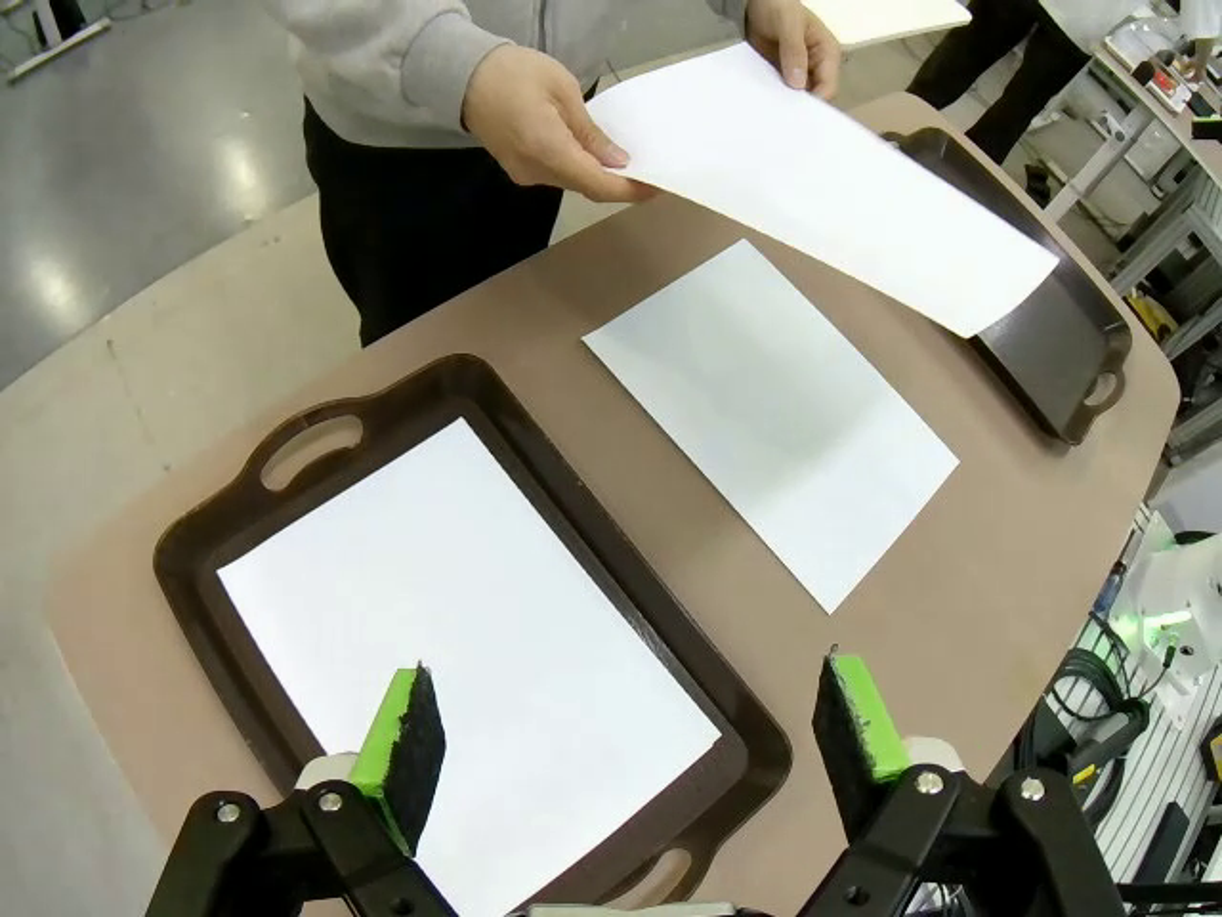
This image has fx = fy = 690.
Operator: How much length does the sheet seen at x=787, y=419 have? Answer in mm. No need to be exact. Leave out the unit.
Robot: 293
